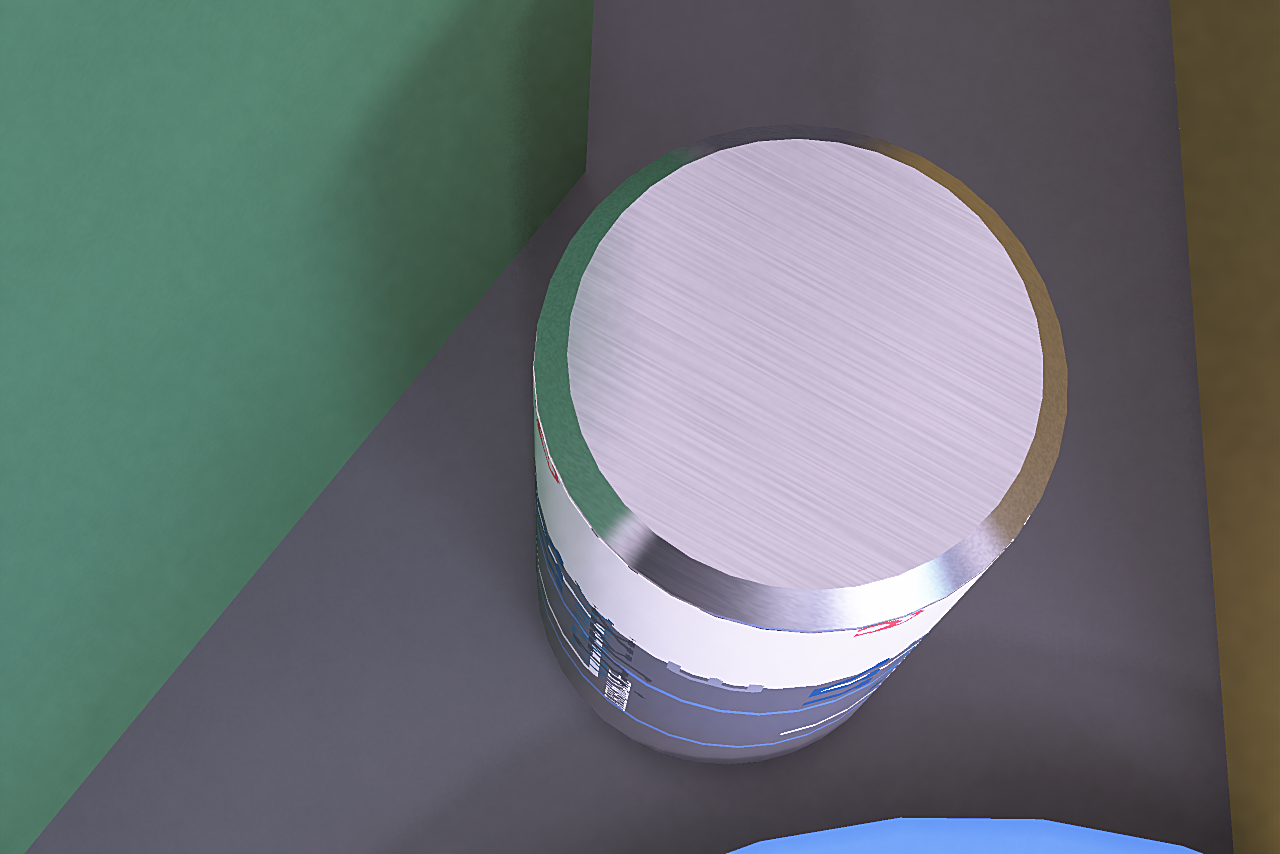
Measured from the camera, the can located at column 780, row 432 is 23.3 cm away.
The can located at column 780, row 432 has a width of 6.4 cm.
